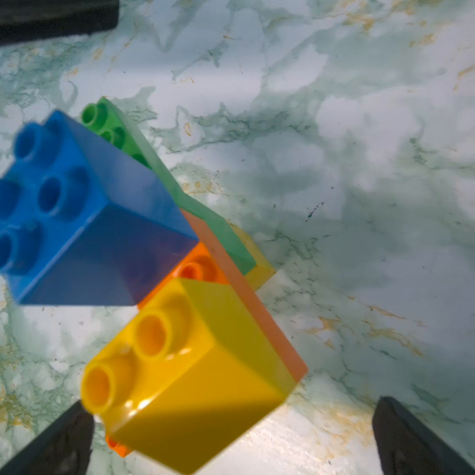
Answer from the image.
Which should a helper touch first if told to work through the objects from left to right in this photo, the blue square brick located at (84, 223) or the yellow brick located at (191, 374)?
the blue square brick
To slide the yellow brick located at (191, 374) until it touches the blue square brick located at (84, 223), which way, right or left, must the yellow brick located at (191, 374) be pushed as seen in the image?
left
